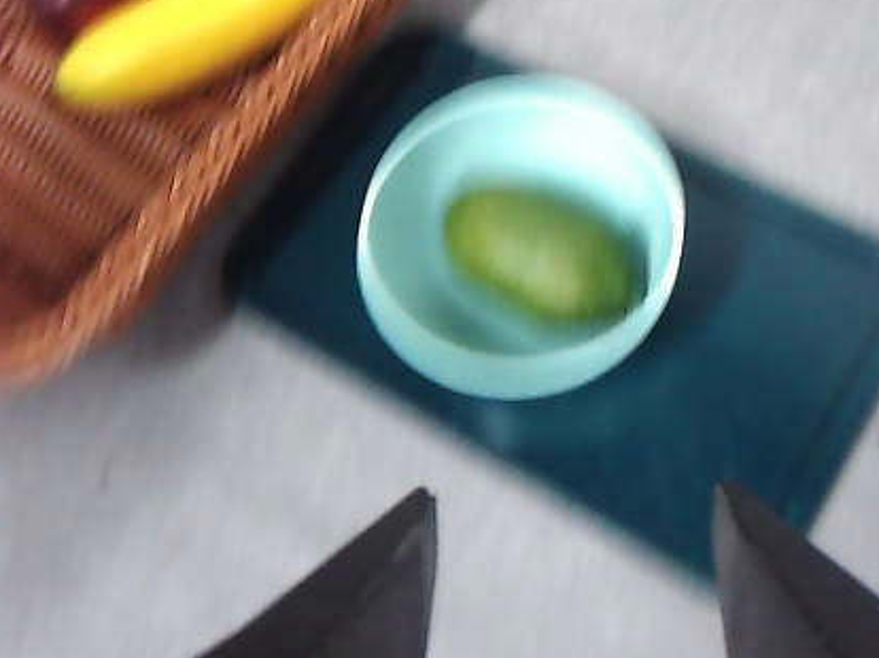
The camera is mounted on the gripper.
Query: How far is the avocado at [538, 255] from my fingertips (inches)? Roughly is fine.
Result: 9
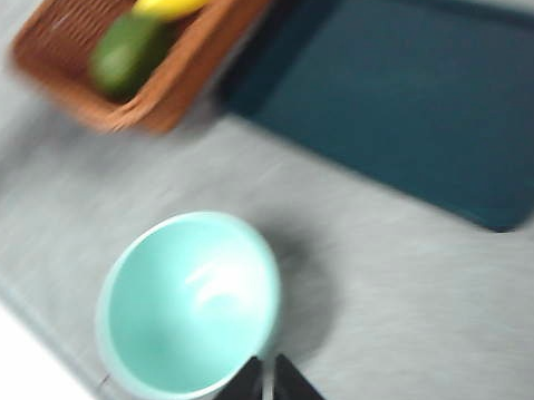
Query: How far is the teal bowl at [188, 304] from my fingertips (inches)? Roughly is fine.
Result: 10
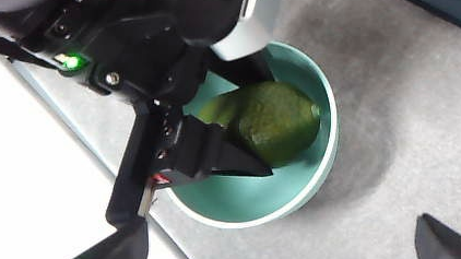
Query: How far is the avocado from my fingertips (inches)? Roughly is fine.
Result: 6
